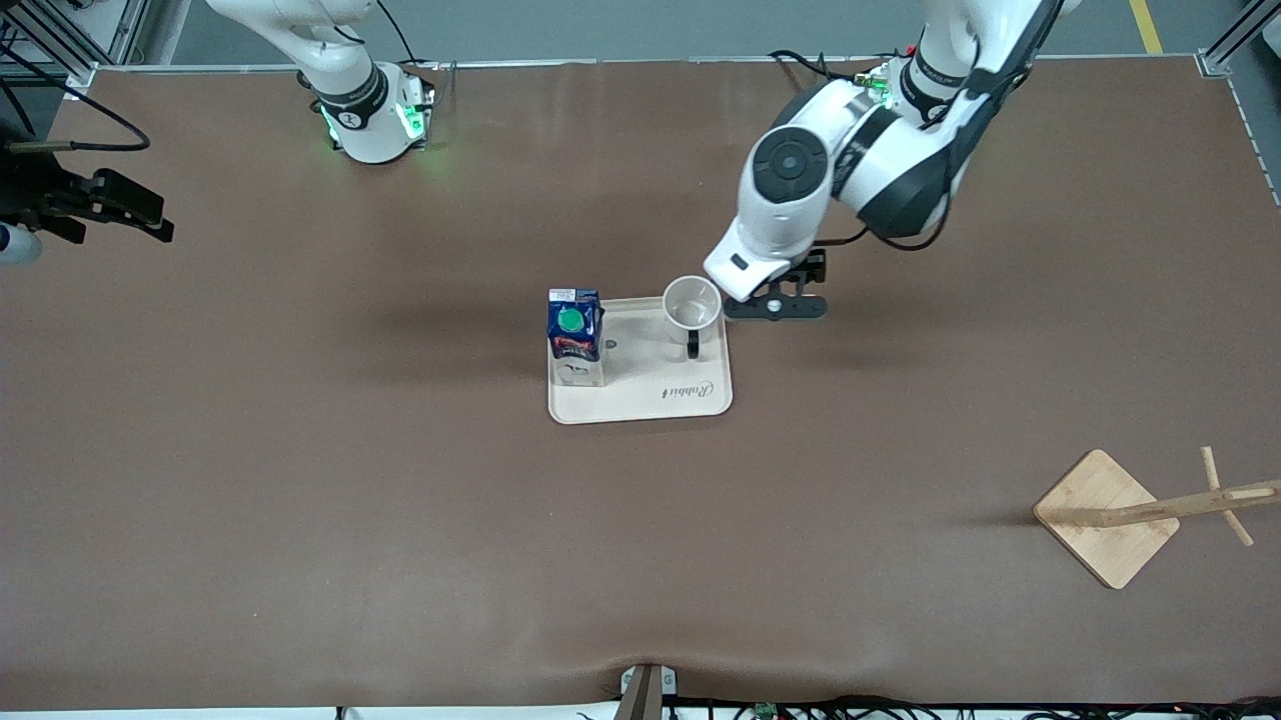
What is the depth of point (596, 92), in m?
1.327
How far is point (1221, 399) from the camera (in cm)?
109.0
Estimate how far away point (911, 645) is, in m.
0.966
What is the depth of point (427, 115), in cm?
132.6
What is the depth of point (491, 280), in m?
1.190
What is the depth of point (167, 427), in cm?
110.4
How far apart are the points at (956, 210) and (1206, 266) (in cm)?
44.2
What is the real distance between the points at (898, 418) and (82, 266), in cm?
147.8
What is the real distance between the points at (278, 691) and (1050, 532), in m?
1.177
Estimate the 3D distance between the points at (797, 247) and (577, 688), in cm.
68.2
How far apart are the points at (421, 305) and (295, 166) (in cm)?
40.5
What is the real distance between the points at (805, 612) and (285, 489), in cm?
84.1
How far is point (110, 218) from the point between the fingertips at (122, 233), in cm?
7.6
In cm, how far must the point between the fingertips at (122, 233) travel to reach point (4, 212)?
12.9
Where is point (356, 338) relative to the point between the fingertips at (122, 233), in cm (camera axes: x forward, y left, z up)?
49.0, -2.6, -9.0
